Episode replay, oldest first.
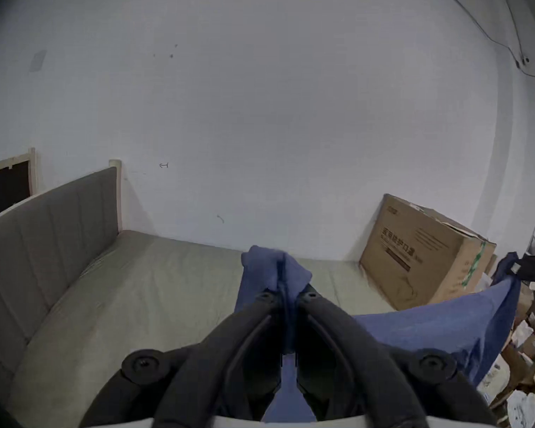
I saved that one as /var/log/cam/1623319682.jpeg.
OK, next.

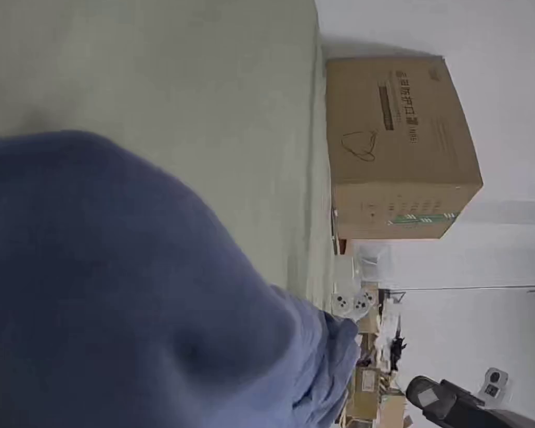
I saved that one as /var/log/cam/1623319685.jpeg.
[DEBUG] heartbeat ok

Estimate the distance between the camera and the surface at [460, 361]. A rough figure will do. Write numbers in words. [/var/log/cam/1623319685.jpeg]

one hundred two inches

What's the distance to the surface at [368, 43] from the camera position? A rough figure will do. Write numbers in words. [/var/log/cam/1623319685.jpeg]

forty inches

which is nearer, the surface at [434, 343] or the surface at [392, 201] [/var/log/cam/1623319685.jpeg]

the surface at [392, 201]

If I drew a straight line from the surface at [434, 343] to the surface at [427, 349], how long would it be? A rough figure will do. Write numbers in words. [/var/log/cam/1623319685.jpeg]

four inches

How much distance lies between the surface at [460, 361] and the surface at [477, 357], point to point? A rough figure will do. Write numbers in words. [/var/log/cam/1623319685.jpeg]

nine inches

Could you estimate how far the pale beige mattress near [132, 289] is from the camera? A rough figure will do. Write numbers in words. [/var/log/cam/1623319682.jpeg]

twenty-five inches

